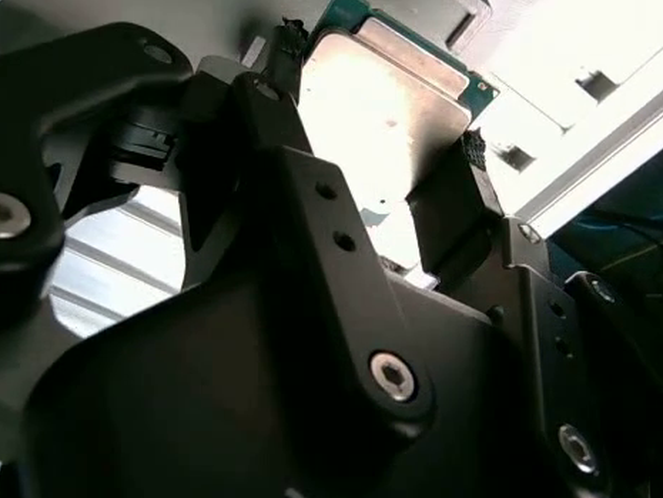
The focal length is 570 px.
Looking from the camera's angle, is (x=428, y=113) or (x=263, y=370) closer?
(x=263, y=370)

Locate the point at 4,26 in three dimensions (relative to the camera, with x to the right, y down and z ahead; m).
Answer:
(-0.115, -0.078, 0.195)

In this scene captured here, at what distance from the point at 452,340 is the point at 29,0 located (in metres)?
0.184

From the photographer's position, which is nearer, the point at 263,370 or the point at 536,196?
the point at 263,370

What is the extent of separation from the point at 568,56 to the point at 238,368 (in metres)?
0.185

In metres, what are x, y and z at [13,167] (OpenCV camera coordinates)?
(-0.041, -0.010, 0.071)

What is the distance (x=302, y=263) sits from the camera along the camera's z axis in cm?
8.0

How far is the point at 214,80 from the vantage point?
0.409ft

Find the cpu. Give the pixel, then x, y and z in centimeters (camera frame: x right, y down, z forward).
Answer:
(392,80), at (1.6, -4.5, 15.1)

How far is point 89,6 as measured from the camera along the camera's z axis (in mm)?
189

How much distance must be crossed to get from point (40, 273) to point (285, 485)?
37 millimetres

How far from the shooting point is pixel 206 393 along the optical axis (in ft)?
0.213

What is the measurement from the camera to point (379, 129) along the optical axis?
158 millimetres

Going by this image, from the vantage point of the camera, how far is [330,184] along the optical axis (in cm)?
9.7

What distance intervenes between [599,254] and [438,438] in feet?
4.393

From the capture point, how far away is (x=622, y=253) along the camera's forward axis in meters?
1.283

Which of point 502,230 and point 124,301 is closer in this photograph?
point 502,230

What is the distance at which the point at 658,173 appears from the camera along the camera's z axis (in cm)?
111.3
